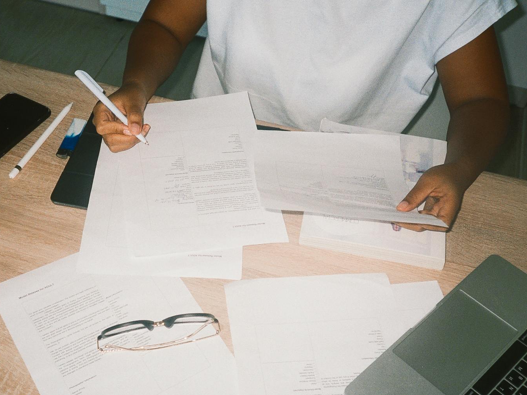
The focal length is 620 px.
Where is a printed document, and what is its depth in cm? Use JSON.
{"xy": [334, 176], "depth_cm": 77.0}
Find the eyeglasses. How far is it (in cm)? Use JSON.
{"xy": [145, 326], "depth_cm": 66.5}
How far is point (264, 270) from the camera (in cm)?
72.8
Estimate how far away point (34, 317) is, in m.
0.67
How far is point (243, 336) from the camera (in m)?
0.67
